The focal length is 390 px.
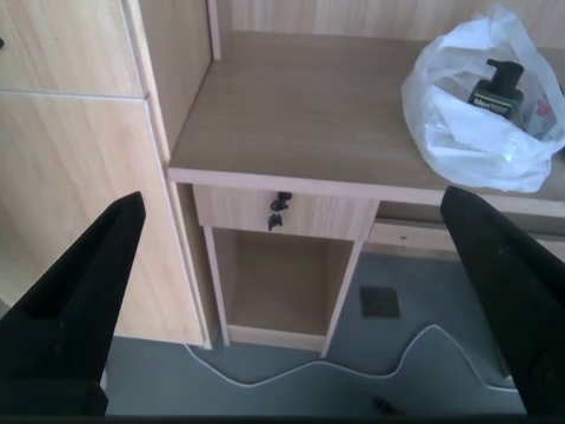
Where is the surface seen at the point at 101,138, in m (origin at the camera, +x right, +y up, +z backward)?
(-0.224, 0.092, -0.466)

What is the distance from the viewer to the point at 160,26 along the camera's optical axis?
0.431 m

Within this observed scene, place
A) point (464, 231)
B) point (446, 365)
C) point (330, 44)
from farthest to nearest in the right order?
point (446, 365)
point (330, 44)
point (464, 231)

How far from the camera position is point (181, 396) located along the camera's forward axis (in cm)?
85.6

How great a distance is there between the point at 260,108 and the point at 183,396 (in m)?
0.662

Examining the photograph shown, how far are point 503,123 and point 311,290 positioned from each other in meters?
0.596

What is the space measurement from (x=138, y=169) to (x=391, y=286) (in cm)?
78.5

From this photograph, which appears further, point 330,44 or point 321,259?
point 321,259

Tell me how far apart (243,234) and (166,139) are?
0.554 meters

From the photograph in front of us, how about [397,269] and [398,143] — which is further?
[397,269]

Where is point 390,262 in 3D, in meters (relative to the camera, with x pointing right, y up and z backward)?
(0.302, -0.141, -1.109)

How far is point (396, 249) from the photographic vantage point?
113.4 centimetres

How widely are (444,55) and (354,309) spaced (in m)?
0.643

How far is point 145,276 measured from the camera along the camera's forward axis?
2.216 ft

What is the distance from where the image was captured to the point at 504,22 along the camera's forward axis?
616 millimetres

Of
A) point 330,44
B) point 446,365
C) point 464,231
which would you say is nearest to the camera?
point 464,231

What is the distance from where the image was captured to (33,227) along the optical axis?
23.30 inches

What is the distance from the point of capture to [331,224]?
1.890 feet

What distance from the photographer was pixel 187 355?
91.2 cm

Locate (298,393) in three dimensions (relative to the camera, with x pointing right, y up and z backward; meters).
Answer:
(0.036, -0.418, -0.885)

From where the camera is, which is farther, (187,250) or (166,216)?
(187,250)

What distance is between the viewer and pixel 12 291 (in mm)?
743

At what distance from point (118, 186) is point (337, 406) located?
693 millimetres
